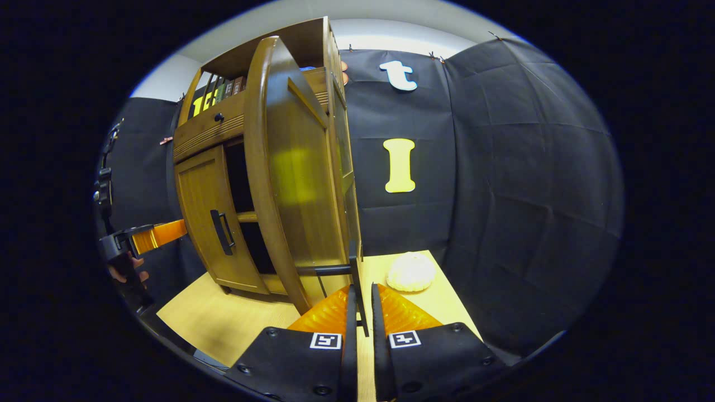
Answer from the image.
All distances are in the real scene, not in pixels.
Euclidean the point at (341, 231)–the point at (469, 182) = 33.4 inches.
distance from the point at (418, 190) to the point at (363, 248) = 20.6 inches.
camera depth of the point at (399, 182) = 38.9 inches.
the point at (418, 190) depth from viewpoint = 39.8 inches.
the point at (341, 231) depth = 16.1 inches.
3D dist the point at (399, 182) to the point at (233, 278) = 37.8 inches.
the point at (363, 248) vs the point at (469, 182) farther = The point at (363, 248).
the point at (233, 278) distance to camera = 18.3 inches.
